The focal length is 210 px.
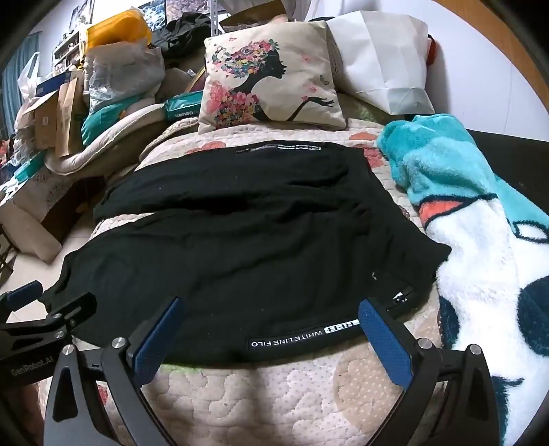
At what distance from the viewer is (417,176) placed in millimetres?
228

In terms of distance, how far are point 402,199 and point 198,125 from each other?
56.0cm

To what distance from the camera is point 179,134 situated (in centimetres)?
53.0

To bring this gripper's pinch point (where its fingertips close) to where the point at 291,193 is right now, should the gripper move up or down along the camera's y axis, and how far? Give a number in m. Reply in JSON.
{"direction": "up", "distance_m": 0.090}

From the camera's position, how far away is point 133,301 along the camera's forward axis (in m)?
0.17

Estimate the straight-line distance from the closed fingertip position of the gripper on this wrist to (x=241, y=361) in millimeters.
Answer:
62

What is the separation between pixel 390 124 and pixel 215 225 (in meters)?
0.34

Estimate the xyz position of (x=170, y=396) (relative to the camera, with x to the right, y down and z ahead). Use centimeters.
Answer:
(-7.9, 12.4, 11.5)

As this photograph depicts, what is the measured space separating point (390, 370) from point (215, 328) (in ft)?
0.43

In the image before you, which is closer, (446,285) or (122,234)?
(446,285)

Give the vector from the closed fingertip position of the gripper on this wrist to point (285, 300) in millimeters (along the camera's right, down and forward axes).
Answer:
(11, 19, 46)

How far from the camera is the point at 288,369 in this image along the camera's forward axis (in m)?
0.14

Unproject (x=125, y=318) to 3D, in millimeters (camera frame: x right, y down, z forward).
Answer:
(-142, 80, 158)

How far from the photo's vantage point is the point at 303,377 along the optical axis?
12.9 centimetres

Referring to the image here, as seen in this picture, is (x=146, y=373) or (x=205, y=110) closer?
(x=146, y=373)

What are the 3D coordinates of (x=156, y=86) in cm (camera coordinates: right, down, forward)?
(-48.3, -62.8, 61.8)

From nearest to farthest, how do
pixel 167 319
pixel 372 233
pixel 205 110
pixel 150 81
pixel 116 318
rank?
pixel 167 319 < pixel 116 318 < pixel 372 233 < pixel 205 110 < pixel 150 81

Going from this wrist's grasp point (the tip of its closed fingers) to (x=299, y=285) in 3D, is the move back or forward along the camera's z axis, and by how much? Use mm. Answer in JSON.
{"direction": "forward", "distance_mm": 56}

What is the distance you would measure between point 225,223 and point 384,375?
0.22m

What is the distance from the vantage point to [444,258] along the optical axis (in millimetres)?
158

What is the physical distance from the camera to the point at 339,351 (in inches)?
5.61

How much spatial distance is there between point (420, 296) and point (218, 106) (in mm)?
550

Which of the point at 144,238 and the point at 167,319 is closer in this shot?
the point at 167,319

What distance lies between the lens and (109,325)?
0.15 meters

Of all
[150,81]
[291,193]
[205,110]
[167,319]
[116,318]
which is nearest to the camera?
[167,319]

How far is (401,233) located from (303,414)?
20.6 cm

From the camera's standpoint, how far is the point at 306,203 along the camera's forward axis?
0.829 ft
